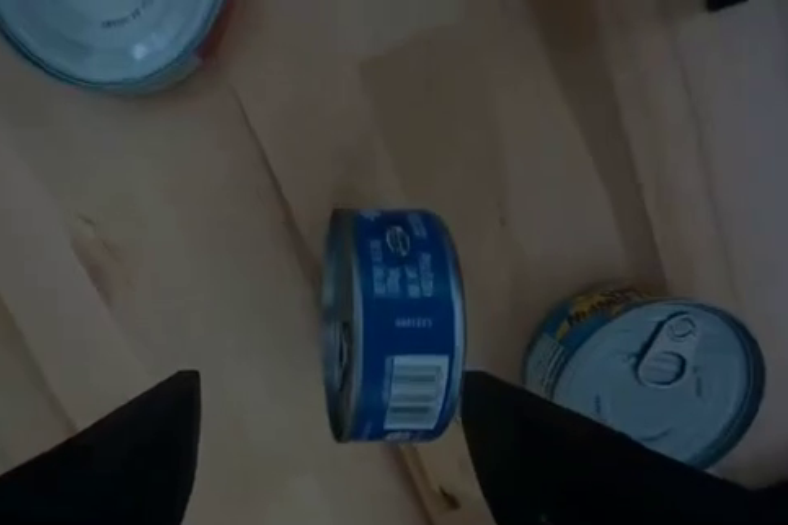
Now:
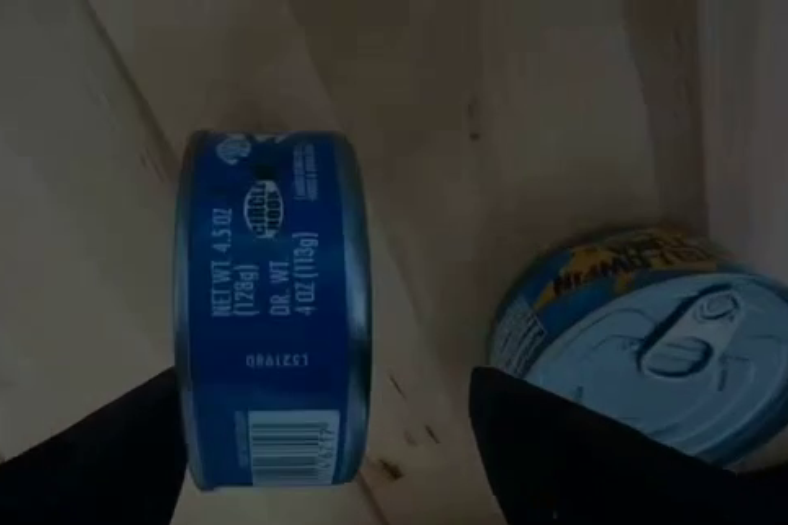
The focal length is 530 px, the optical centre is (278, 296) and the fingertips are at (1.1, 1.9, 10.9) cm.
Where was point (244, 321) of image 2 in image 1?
[393, 301]
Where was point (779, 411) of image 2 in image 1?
[744, 415]
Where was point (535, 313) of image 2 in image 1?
[557, 341]
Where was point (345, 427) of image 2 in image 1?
[451, 373]
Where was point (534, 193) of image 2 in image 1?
[545, 258]
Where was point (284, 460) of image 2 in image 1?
[411, 396]
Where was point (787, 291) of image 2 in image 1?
[727, 315]
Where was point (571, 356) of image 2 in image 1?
[588, 368]
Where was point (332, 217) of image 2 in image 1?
[437, 246]
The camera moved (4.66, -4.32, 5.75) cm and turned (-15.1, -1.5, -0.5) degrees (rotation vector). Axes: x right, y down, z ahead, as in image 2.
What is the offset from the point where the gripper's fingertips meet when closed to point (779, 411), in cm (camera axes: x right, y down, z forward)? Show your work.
Same point in image 1: (744, 415)
Lens distortion: small
Corrected for the turn = (744, 415) rotated by (15.1, 1.5, 0.5) degrees = (757, 279)
Disparity in y = 279 - 411 = -132 px
Pixels from centre = 279 - 296 = -17 px
Depth = (focal length * move down - pixels from centre * move ahead) / disparity = (530 * (-4.32) - (-17) * 5.75) / (-132) = (-2289.6 - (-97.75)) / (-132) = -2191.85 / (-132) = 16.6 cm
Right of the camera ≈ 15.9 cm
Down from the camera ≈ 3.6 cm
Offset = (right, down, depth) - fingertips = (15.9, 3.6, 16.6) - (1.1, 1.9, 10.9) = (14.8, 1.7, 5.7) cm
Between the fingers? no
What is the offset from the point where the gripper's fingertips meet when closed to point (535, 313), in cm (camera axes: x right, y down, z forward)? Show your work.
Same point in image 1: (557, 341)
Lens distortion: small
Corrected for the turn = (557, 341) rotated by (15.1, 1.5, 0.5) degrees = (579, 202)
Disparity in y = 202 - 313 = -111 px
Pixels from centre = 202 - 296 = -94 px
Depth = (focal length * move down - pixels from centre * move ahead) / disparity = (530 * (-4.32) - (-94) * 5.75) / (-111) = (-2289.6 - (-540.5)) / (-111) = -1749.1 / (-111) = 15.8 cm
Right of the camera = (x - centre x) * depth / focal length = (535 - 278) * 15.8 / 530 = 7.7 cm
Down from the camera = (y - centre y) * depth / focal length = (313 - 296) * 15.8 / 530 = 0.5 cm
Offset = (right, down, depth) - fingertips = (7.7, 0.5, 15.8) - (1.1, 1.9, 10.9) = (6.6, -1.4, 4.9) cm
Between the fingers? no
